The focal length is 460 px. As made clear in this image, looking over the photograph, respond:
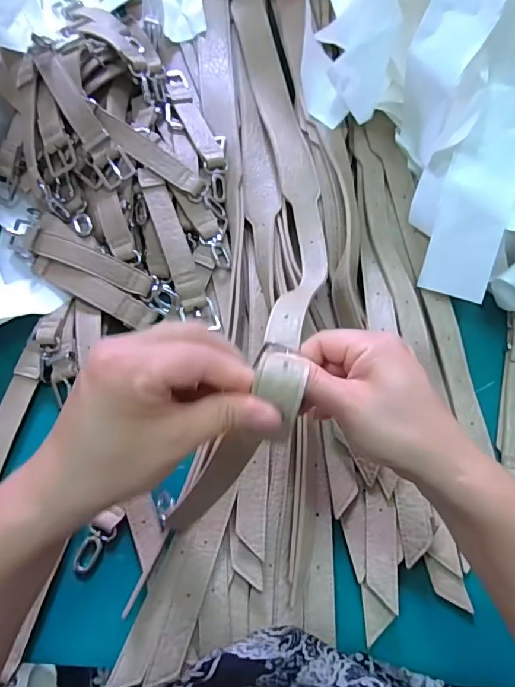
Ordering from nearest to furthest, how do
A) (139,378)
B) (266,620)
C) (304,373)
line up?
(139,378)
(304,373)
(266,620)

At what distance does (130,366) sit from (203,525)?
0.721ft

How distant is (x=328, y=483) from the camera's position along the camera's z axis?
0.39 meters

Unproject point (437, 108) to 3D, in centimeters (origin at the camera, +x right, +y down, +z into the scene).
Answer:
(15.6, -20.4, 40.2)

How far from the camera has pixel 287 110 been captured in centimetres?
51.7

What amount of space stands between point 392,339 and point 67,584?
327 millimetres

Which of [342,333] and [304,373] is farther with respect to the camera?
[342,333]

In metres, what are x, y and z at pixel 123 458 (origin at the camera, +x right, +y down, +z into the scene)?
(-0.058, 0.050, 0.201)

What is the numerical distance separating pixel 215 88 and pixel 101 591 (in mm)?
531

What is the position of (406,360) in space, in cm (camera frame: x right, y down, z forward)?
(8.2, 0.9, 25.6)

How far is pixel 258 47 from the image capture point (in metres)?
0.56

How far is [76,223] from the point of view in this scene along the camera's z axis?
1.541 feet

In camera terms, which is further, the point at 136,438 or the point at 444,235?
the point at 444,235

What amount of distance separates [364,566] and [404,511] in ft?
0.18

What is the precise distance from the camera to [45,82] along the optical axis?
46.8cm

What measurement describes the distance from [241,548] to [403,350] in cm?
21.4

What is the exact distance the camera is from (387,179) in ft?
1.60

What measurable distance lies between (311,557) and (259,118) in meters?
0.44

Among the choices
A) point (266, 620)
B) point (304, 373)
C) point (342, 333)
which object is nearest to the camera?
point (304, 373)

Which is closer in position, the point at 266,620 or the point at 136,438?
the point at 136,438

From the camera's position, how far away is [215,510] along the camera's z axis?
0.37 m

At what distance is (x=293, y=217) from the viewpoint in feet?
1.47

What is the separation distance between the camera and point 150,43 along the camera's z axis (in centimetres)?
54.4
